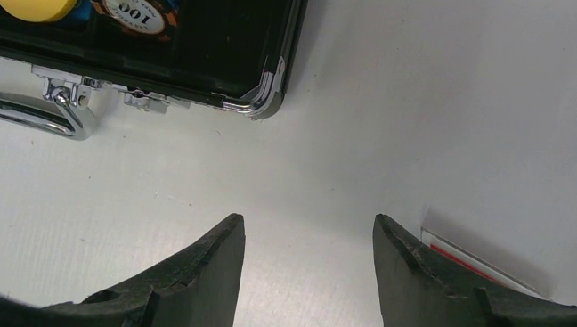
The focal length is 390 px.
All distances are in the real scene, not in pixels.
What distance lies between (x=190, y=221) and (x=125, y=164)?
49mm

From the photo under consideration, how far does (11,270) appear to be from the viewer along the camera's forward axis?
24.0 centimetres

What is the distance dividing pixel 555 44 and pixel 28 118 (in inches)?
10.83

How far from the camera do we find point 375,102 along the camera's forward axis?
0.19 m

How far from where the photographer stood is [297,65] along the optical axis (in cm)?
19.8

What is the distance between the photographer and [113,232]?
0.735ft

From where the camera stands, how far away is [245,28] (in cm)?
19.3

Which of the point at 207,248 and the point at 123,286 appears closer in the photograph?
the point at 123,286

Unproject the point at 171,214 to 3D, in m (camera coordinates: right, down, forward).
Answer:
(-0.064, 0.028, 0.216)

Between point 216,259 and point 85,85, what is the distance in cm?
12.7

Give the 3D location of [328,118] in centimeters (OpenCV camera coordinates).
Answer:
(2.0, -2.2, 19.5)

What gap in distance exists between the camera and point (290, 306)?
7.98 inches

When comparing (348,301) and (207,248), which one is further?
(348,301)

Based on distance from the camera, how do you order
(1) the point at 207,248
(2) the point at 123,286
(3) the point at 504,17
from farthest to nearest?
1. (3) the point at 504,17
2. (1) the point at 207,248
3. (2) the point at 123,286

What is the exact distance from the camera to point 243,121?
0.20m

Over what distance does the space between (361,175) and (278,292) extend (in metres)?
0.08

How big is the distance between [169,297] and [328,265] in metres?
0.14

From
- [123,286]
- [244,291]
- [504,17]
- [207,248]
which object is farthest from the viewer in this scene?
[244,291]

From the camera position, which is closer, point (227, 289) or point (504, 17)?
point (227, 289)

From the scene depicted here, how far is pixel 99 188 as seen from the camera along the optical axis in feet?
0.74

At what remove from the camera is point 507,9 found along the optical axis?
175 mm

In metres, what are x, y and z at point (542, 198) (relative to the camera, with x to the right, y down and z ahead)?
(0.121, 0.016, 0.174)

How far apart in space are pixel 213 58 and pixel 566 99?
166 mm
